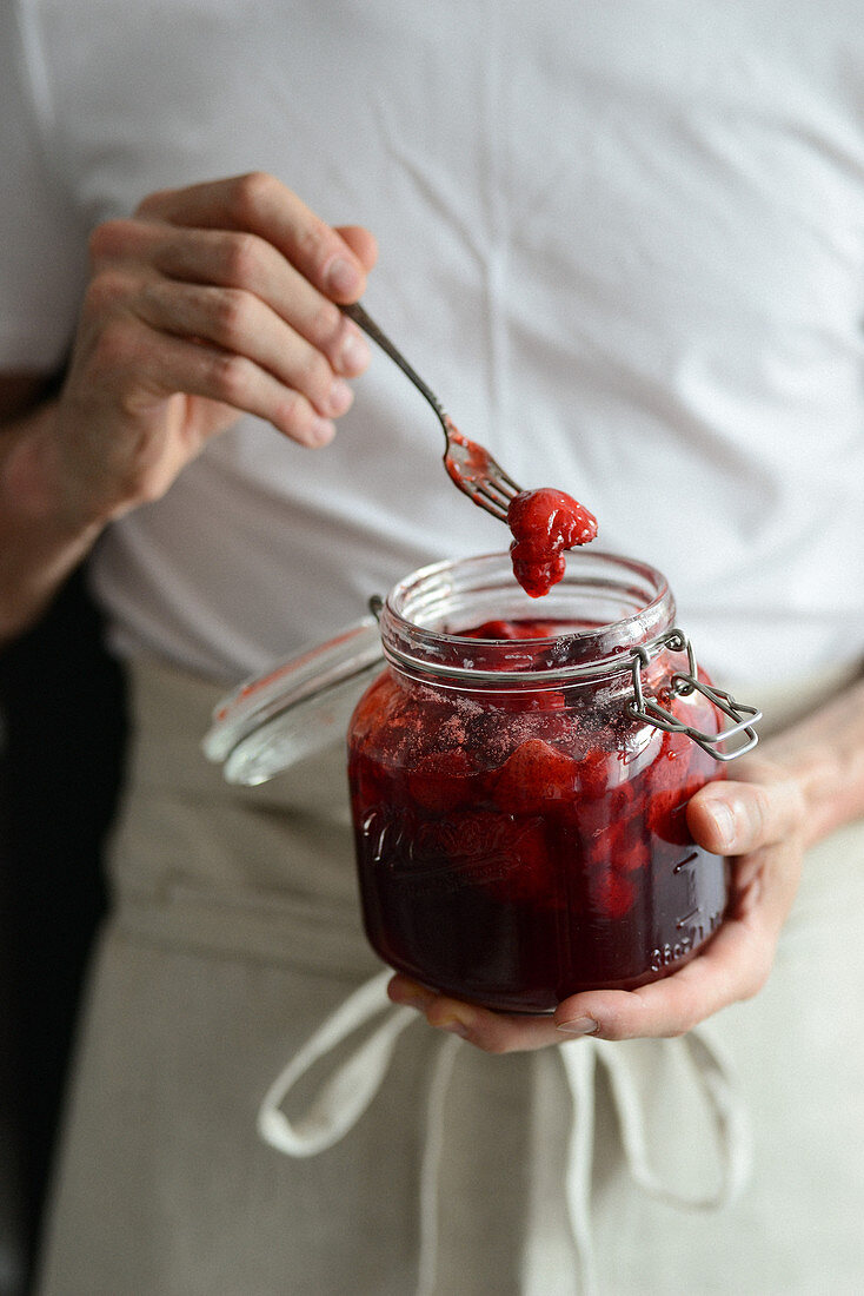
What's farther from the viewpoint: the jar rim at (x=492, y=590) or the glass jar at (x=525, y=779)?
the jar rim
The jar lid at (x=293, y=707) is how far from the camera?
59.0 centimetres
How much distance separates the camera from the chunk of strawberry at (x=545, y=535)?
52.2 centimetres
what is distance of the metal fork at (x=460, y=448) to the camera
57.8 centimetres
In the actual world, the jar lid at (x=293, y=707) is how far from the metal fork at (x=460, y=448)?
9.9 centimetres
i need the depth for the point at (x=376, y=403)
69.5 centimetres
If you stretched a string from the glass jar at (x=525, y=779) straight to the chunk of strawberry at (x=545, y=535), how long would it be?
7.2 centimetres
Say which is nearer to the lens: the metal clasp at (x=683, y=691) or the point at (x=626, y=84).
the metal clasp at (x=683, y=691)
